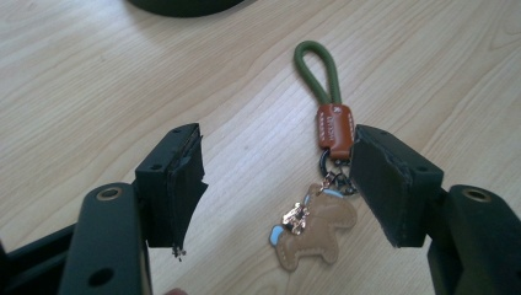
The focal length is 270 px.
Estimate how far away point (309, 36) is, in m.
0.232
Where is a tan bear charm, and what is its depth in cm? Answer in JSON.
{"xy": [302, 237], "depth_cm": 16.6}
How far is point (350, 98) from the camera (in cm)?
21.1
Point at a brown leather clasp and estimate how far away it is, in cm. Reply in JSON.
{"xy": [336, 121], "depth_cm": 19.1}
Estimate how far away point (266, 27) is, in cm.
23.4
